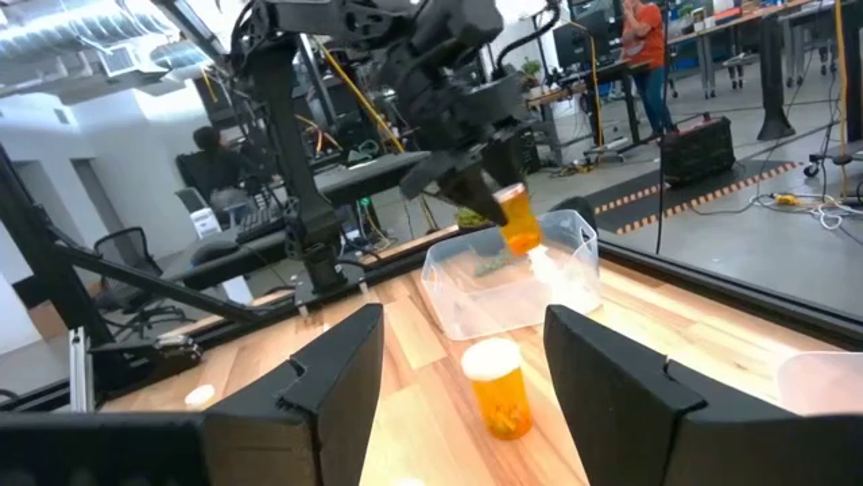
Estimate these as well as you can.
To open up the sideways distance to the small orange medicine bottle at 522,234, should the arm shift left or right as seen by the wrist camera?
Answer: Left.
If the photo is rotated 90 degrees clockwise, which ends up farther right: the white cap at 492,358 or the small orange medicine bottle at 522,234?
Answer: The small orange medicine bottle.
